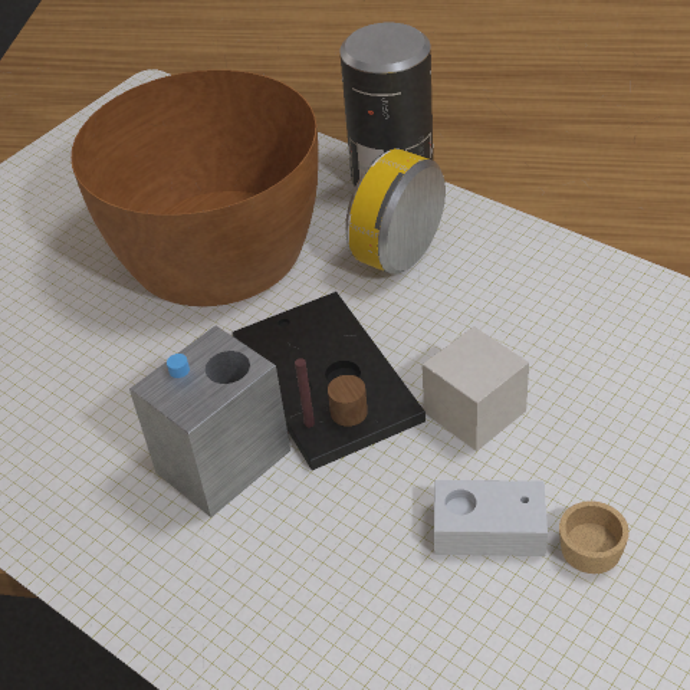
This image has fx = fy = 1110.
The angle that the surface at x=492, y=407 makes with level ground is 90°.
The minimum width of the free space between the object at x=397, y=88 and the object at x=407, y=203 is 22 mm.
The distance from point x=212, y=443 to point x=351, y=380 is 107 mm.
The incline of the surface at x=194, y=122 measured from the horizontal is 81°.
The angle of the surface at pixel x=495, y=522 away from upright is 90°.
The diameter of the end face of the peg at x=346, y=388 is 24 mm.
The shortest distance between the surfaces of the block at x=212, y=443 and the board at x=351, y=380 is 5 mm.
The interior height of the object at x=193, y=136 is 99 mm.
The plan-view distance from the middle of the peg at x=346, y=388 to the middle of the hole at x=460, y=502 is 106 mm.
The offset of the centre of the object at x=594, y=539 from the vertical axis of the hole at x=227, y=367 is 220 mm.
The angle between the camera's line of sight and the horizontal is 45°.
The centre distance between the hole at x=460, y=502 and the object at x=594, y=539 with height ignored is 75 mm.
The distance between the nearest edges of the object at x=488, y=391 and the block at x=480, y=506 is 40 mm.
